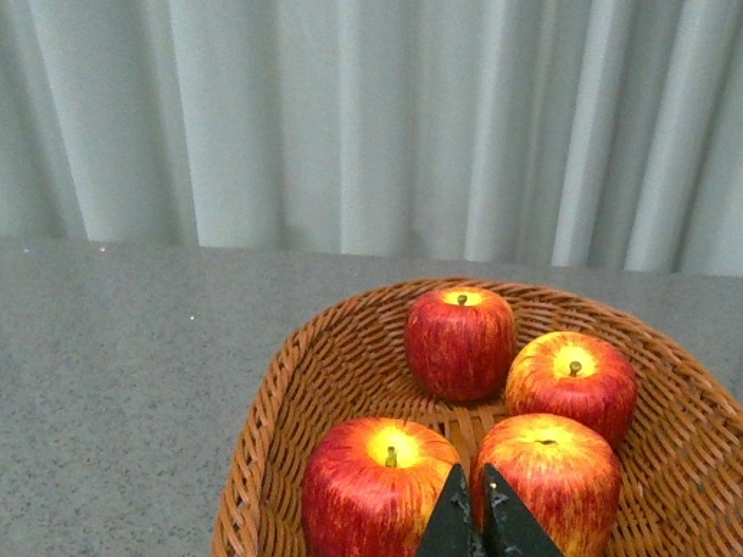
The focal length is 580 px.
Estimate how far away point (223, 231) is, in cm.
65.0
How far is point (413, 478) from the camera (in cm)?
21.5
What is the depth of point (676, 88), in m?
0.553
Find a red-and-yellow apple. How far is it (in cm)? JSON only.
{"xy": [561, 465], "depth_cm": 23.1}
